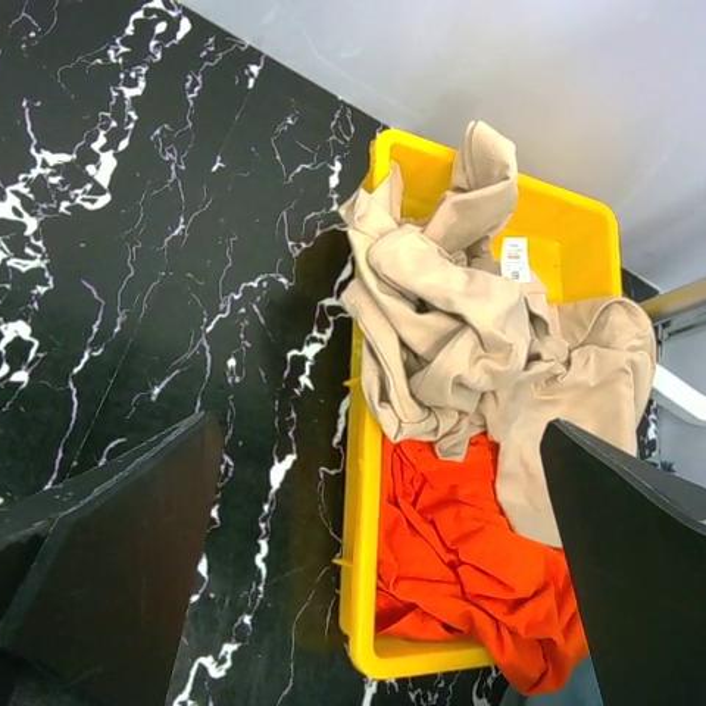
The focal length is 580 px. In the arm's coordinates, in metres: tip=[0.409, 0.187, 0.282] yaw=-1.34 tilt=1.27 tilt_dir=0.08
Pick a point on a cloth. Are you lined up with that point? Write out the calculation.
Cloth: at (459, 574)
Where the gripper would land if lowered vertically: (196, 523)
Gap right in the picture ≈ 0.166 m
Gap up in the picture ≈ -0.032 m
Picture right, in the arm's axes = (cos(yaw), sin(yaw)) = (cos(-1.34), sin(-1.34)) = (0.229, -0.973)
Picture up, in the arm's axes = (-sin(yaw), cos(yaw)) = (0.973, 0.229)
Move = gap right · picture right + gap up · picture up = 0.166 · (0.229, -0.973) + (-0.032) · (0.973, 0.229) = (0.007, -0.169) m
Target = tip + move = (0.409, 0.187) + (0.007, -0.169) = (0.416, 0.018) m
Distance to move = √(0.007² + (-0.169)²) = 0.169 m
Lined up (within 0.02 m)? 0.169 ≥ 0.02, so no
